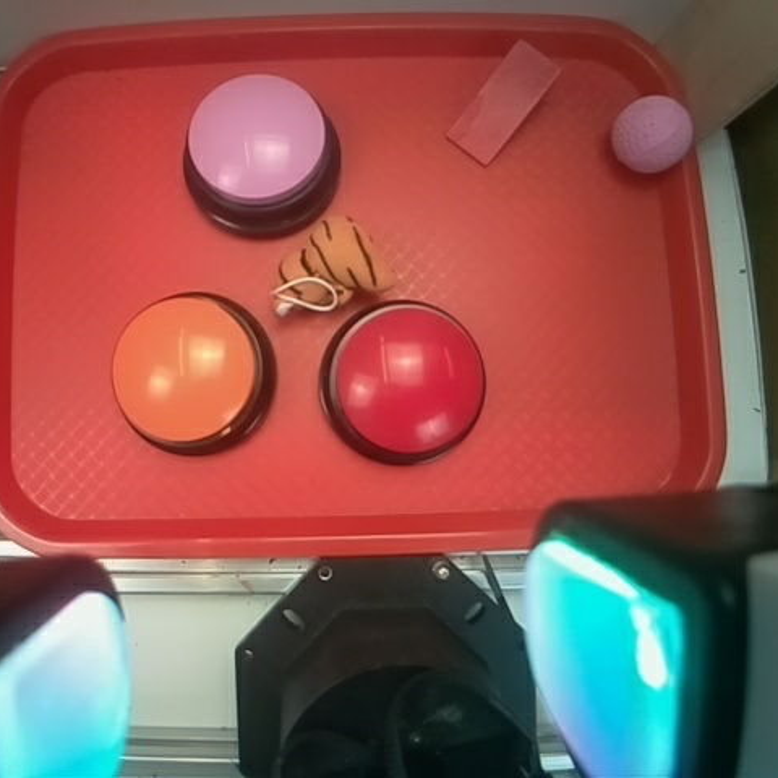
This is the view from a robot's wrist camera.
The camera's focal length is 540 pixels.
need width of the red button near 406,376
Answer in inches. 3.3 in.
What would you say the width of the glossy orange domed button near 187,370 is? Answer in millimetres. 79 mm.
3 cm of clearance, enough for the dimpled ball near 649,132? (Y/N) N.
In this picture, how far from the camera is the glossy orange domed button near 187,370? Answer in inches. 10.3 in.
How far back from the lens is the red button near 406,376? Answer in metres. 0.263 m.
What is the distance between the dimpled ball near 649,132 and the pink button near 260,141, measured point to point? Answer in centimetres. 20.9 cm.
